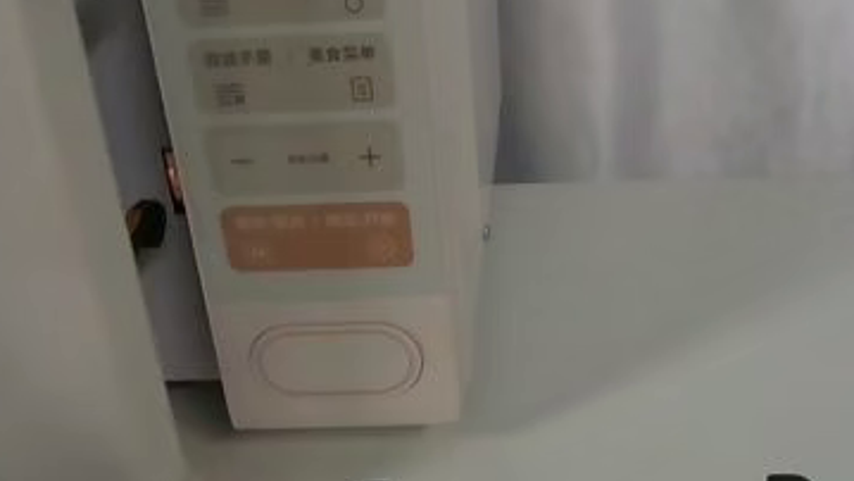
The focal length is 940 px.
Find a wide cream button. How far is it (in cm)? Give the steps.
Location: (338, 365)
Edge pixels: (250, 359), (422, 359)
Apparent span = 422 − 250 = 172 px
Physical span ≈ 5.7 cm
Distance = focal length × physical span / apparent span = 940 × 5.7 / 172 = 31.2 cm
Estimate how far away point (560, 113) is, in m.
0.596
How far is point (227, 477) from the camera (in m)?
0.322
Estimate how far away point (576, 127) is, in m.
0.600
